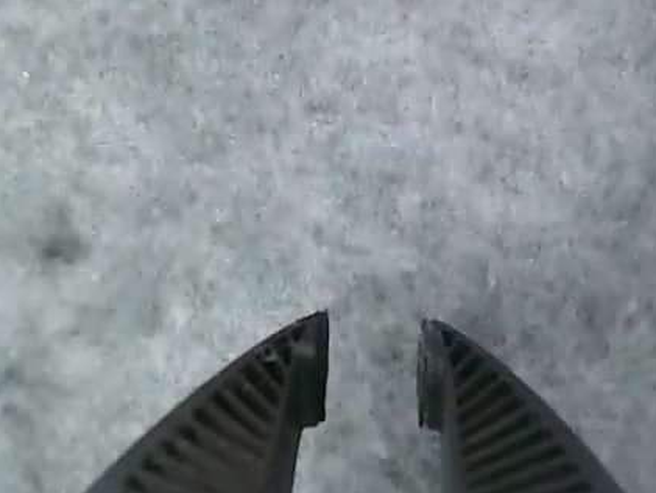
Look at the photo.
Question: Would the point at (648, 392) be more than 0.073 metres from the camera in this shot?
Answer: yes

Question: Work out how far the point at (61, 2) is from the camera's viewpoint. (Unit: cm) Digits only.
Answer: 16.7

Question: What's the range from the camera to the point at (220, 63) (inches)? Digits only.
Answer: 6.4

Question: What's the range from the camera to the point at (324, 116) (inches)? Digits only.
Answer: 6.2

